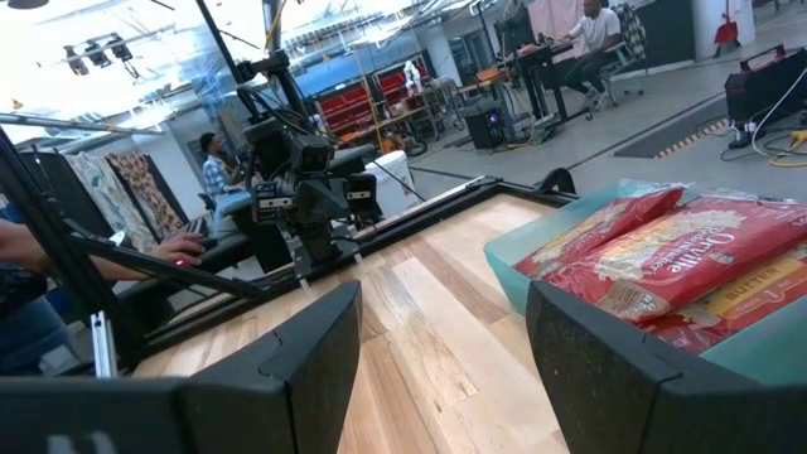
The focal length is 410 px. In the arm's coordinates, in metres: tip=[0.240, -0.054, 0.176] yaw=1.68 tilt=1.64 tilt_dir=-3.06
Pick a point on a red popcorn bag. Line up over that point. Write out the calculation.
Red popcorn bag: at (632, 209)
Spot straight below the gripper: below the picture
Offset right in the picture ≈ 0.167 m
Offset up in the picture ≈ 0.270 m
Picture right, in the arm's axes = (cos(yaw), sin(yaw)) = (cos(1.68), sin(1.68)) = (-0.109, 0.994)
Picture up, in the arm's axes = (-sin(yaw), cos(yaw)) = (-0.994, -0.109)
Move = offset right × picture right + offset up × picture up = 0.167 × (-0.109, 0.994) + 0.270 × (-0.994, -0.109) = (-0.287, 0.137) m
Target = tip + move = (0.240, -0.054) + (-0.287, 0.137) = (-0.047, 0.083) m
Distance to move = √((-0.287)² + 0.137²) = 0.318 m
Lined up before moving (within 0.02 m)? 0.318 ≥ 0.02, so no
